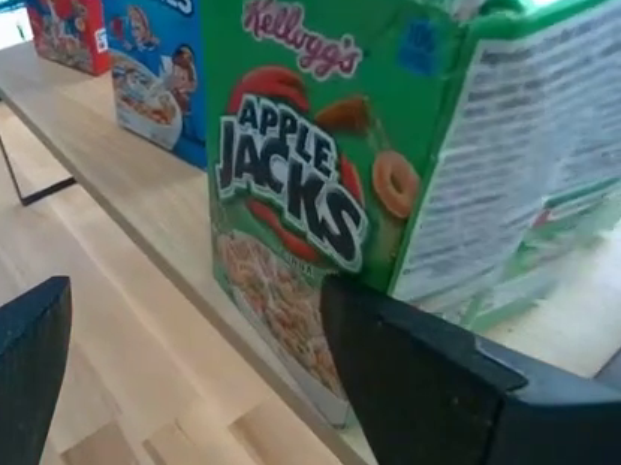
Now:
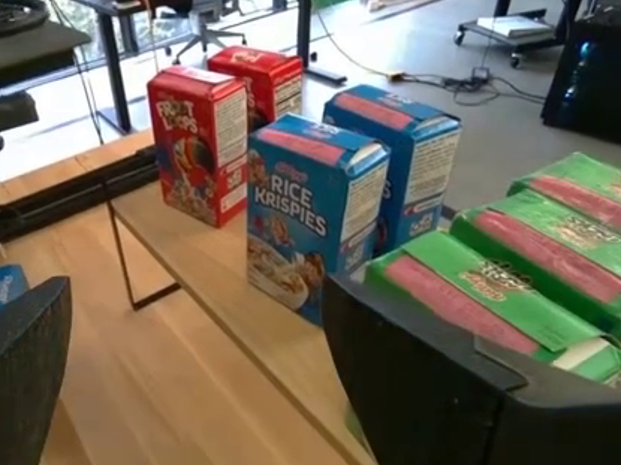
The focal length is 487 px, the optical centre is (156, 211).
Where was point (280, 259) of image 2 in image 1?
[147, 75]
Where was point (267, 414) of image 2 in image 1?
[163, 308]
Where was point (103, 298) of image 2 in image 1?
out of view
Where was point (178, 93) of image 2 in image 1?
out of view
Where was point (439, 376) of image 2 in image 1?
on the gripper
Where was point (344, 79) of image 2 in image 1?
hidden
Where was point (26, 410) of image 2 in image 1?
on the gripper
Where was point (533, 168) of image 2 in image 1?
hidden
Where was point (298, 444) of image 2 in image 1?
[196, 339]
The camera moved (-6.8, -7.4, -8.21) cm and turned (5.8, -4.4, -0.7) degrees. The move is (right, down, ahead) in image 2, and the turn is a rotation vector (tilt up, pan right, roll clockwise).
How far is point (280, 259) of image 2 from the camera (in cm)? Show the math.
Same point in image 1: (147, 75)
Lens distortion: small
Without the rotation = (147, 75) rotated by (-5.8, 4.4, 0.7) degrees = (186, 127)
Shift in y = 127 − 259 = -132 px
Pixels from centre = 127 − 211 = -84 px
Depth = (focal length × move down − pixels from centre × move ahead) ÷ shift = (487 × (-7.4) − (-84) × (-8.21)) ÷ (-132) = (-3603.8 − 689.64) ÷ (-132) = -4293.44 ÷ (-132) = 32.5 cm
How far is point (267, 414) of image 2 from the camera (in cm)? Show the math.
Same point in image 1: (163, 308)
Lens distortion: small
Without the rotation = (163, 308) rotated by (-5.8, 4.4, 0.7) degrees = (200, 361)
Shift in x = 200 − 267 = -67 px
Pixels from centre = 200 − 156 = 44 px
Depth = (focal length × move right − pixels from centre × move ahead) ÷ shift = (487 × (-6.8) − 44 × (-8.21)) ÷ (-67) = (-3311.6 − (-361.24)) ÷ (-67) = -2950.36 ÷ (-67) = 44.0 cm
